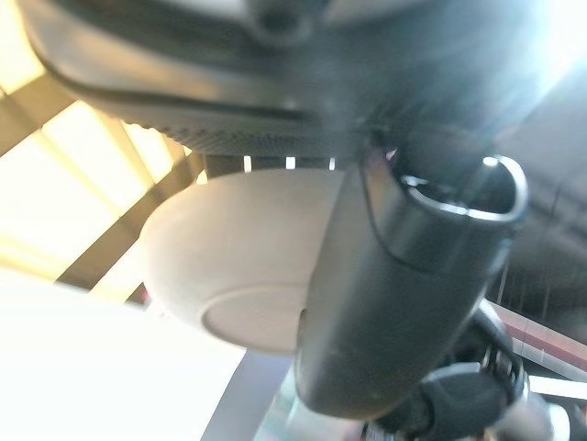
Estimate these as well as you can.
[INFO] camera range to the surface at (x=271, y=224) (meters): 0.086
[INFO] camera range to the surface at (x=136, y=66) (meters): 0.051
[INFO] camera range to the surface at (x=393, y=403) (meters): 0.084
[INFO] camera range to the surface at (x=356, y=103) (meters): 0.056
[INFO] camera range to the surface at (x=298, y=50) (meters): 0.047
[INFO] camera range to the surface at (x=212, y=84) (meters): 0.053
